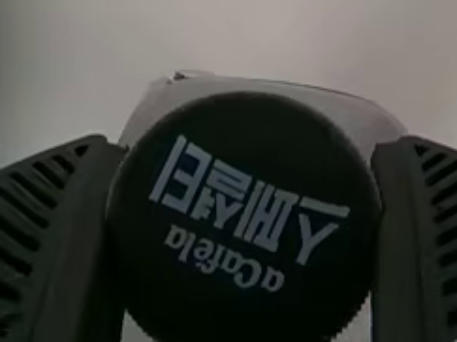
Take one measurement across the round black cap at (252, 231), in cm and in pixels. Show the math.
Real span ≈ 3.7 cm
Endpoints: (110, 231), (375, 231)
Span in pixels = 375 - 110 = 265 px
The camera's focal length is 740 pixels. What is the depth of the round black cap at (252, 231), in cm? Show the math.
Distance = focal length × real span / span in pixels = 740 × 3.7 / 265 = 10.3 cm
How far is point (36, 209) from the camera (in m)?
0.103
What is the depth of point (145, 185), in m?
0.103
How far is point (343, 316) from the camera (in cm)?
10.3
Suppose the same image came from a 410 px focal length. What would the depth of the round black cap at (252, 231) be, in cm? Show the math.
Distance = focal length × real span / span in pixels = 410 × 3.7 / 265 = 5.7 cm
